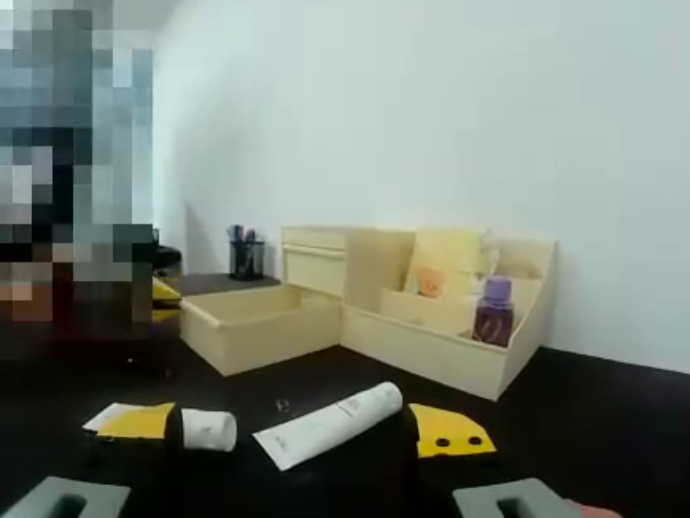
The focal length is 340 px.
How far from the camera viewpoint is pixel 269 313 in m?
0.474

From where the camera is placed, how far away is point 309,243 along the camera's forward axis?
1.498 feet

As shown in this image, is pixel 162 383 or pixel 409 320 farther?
pixel 409 320

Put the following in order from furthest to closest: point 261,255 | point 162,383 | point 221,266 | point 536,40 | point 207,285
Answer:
1. point 221,266
2. point 261,255
3. point 207,285
4. point 536,40
5. point 162,383

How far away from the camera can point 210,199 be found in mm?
1155

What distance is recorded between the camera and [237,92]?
3.270ft

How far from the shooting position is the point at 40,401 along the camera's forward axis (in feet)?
0.579

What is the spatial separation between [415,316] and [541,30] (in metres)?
0.482

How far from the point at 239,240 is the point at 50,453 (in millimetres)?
734

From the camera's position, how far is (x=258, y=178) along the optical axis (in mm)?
919

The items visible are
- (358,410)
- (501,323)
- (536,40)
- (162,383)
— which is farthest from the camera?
(536,40)

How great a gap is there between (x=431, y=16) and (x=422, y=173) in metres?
0.313

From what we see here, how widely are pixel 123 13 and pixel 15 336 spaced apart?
260.5cm

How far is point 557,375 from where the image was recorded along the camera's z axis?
12.70 inches

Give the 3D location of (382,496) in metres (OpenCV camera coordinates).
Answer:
(0.027, 0.139, 0.161)

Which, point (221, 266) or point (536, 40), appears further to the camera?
point (221, 266)

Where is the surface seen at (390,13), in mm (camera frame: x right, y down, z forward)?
(113, -504, 556)

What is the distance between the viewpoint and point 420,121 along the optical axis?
547 millimetres

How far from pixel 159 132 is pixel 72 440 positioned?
2003mm

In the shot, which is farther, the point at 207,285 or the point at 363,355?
the point at 207,285

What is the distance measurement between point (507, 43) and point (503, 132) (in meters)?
0.156

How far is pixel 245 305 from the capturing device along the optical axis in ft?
1.469

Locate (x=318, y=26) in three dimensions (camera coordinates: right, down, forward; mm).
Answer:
(-46, -591, 704)
